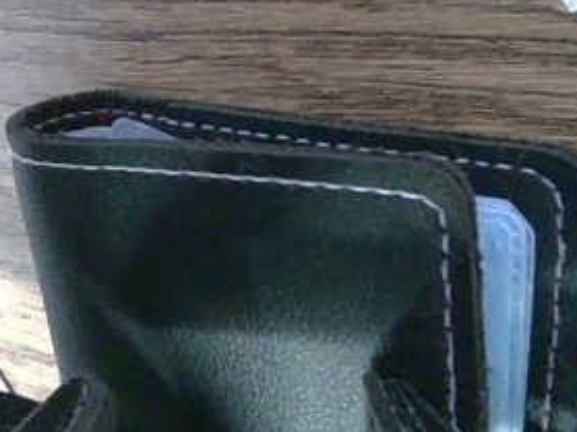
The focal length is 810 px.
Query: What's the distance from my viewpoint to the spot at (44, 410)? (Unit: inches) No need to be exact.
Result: 3
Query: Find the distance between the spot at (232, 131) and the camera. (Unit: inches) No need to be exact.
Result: 4
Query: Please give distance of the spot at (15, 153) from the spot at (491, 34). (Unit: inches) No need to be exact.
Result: 3
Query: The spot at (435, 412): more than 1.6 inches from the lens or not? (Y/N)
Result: Y
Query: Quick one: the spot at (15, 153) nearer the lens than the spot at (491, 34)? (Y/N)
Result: N
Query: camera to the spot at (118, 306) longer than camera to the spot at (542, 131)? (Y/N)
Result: Y
